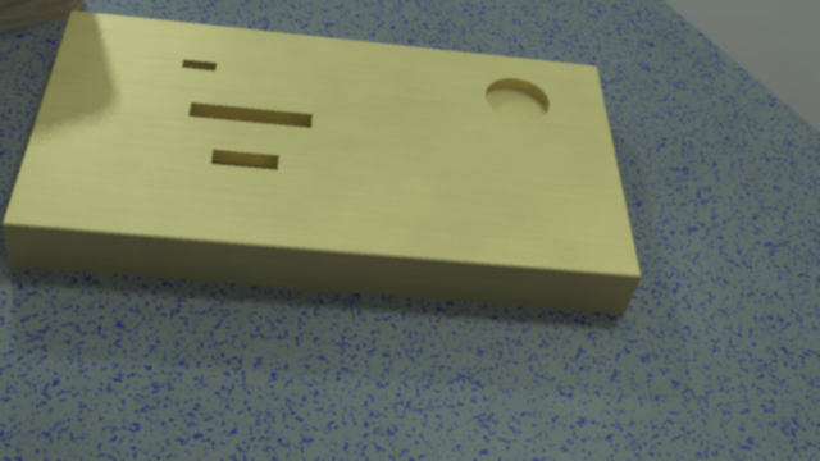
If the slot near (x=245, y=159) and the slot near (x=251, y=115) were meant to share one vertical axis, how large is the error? 0.021 metres
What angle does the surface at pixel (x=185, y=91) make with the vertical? 90°
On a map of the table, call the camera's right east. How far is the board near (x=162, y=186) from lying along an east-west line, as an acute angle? 1°
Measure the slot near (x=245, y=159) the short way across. 0.007 metres
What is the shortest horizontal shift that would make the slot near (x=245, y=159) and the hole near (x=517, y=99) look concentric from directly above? 0.100 metres
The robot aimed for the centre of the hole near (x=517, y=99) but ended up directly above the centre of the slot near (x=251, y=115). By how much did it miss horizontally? 0.093 metres
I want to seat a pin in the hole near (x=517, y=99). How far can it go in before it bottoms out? 0.004 metres
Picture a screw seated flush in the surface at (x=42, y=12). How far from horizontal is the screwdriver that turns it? 0°
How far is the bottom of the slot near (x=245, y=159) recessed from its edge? 0.005 metres
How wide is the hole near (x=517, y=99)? 0.023 metres
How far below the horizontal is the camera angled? 47°
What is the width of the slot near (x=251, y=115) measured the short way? 0.007 metres
